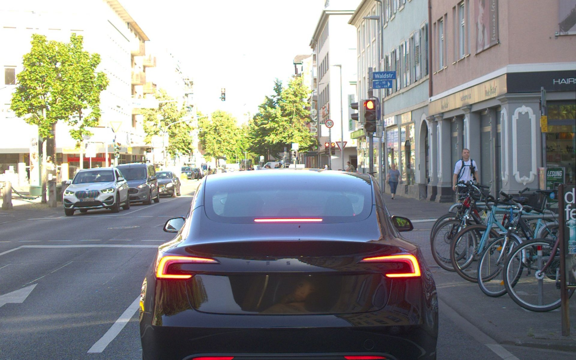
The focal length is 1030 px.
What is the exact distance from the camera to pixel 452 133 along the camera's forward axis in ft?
122

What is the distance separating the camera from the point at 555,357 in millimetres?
8057

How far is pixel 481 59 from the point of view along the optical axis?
32.1 meters

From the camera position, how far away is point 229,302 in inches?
234

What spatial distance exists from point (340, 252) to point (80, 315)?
5.23 metres

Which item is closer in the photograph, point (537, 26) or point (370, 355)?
point (370, 355)

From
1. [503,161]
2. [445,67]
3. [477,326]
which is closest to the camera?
[477,326]

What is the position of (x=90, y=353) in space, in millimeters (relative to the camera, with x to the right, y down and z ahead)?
(-1580, 1418, 8285)

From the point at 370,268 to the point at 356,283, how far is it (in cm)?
16

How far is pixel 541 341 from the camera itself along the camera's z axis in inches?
338

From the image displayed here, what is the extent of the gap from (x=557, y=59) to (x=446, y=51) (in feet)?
39.5

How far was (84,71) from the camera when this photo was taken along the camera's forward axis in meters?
44.6

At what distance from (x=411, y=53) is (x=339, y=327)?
43.2 meters

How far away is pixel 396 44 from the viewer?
53.0 m

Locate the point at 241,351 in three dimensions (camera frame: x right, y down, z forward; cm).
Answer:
(-25, 97, 571)

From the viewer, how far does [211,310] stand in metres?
5.68

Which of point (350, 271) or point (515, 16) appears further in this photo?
point (515, 16)

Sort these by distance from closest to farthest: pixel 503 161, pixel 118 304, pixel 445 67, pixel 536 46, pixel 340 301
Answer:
1. pixel 340 301
2. pixel 118 304
3. pixel 536 46
4. pixel 503 161
5. pixel 445 67

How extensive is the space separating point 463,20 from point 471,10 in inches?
36.1

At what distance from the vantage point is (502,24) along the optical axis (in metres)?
28.9

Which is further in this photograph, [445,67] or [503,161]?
[445,67]

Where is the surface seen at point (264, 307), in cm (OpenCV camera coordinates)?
(-12, 72, 572)

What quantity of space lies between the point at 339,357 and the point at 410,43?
142 feet
